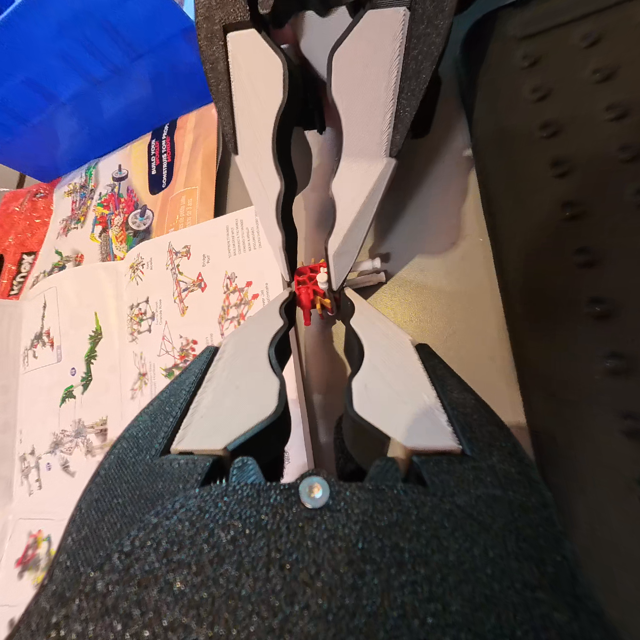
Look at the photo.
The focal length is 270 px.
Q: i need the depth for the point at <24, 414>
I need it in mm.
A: 235mm
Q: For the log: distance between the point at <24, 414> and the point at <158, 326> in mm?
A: 169mm
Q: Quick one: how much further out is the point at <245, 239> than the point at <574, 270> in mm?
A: 72mm
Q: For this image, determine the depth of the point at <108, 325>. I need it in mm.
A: 212mm
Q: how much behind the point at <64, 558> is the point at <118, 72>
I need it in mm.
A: 168mm
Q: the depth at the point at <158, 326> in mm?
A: 190mm
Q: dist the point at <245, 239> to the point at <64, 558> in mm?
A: 168mm
